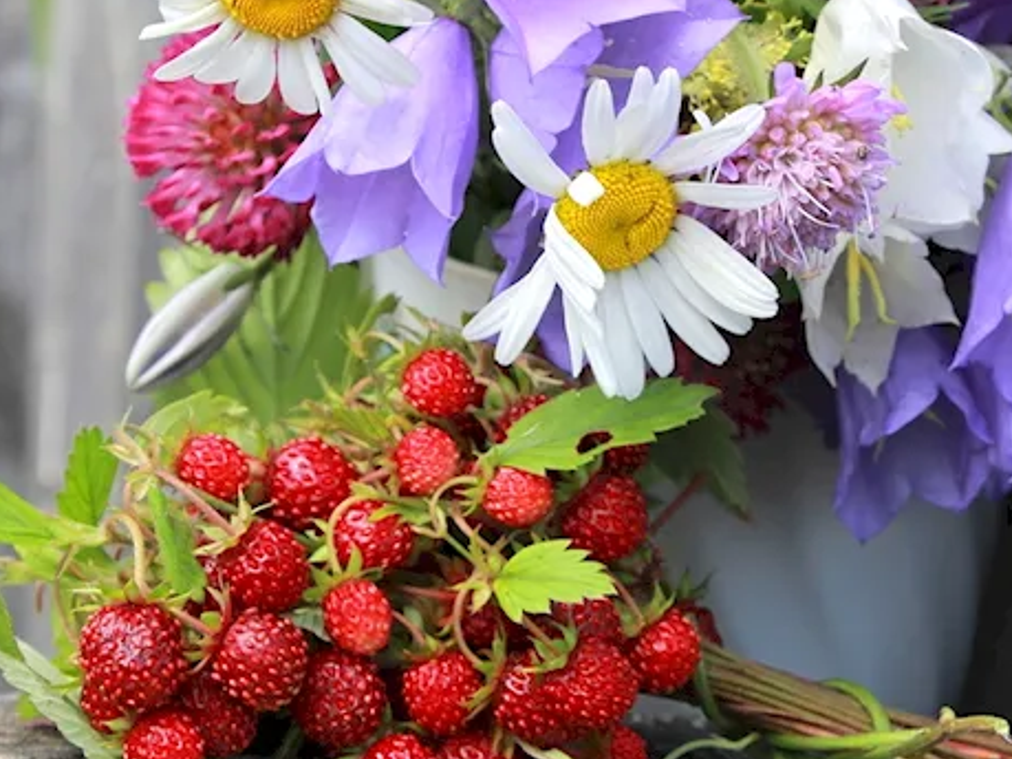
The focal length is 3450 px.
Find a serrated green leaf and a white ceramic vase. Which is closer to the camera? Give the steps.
Serrated green leaf: pixel (594, 415), depth: about 48.7 cm
White ceramic vase: pixel (801, 548), depth: about 54.8 cm
Comparison: 48.7 < 54.8
Answer: serrated green leaf
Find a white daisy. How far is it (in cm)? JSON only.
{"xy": [633, 237], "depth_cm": 47.0}
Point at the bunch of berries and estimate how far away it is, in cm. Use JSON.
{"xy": [389, 599], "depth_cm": 49.1}
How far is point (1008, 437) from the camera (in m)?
0.500
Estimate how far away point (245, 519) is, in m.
0.486
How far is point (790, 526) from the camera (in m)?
0.548
